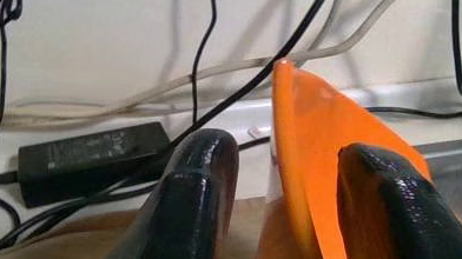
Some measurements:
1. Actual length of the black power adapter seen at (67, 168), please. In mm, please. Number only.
122
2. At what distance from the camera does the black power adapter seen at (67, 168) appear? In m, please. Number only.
0.410
